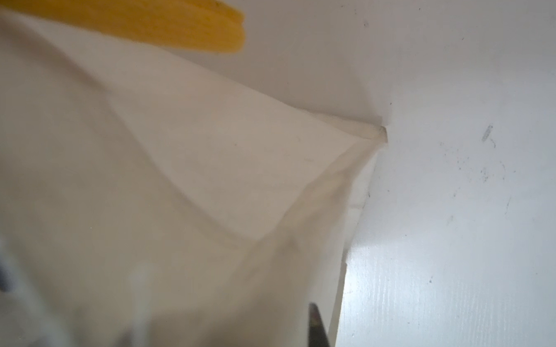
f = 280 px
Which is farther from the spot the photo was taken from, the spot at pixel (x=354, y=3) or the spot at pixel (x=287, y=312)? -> The spot at pixel (x=354, y=3)
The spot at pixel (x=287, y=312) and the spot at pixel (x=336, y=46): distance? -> Around 0.21 meters
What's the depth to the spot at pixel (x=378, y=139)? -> Around 0.25 meters
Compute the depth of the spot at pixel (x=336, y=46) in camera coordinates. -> Around 0.25 meters
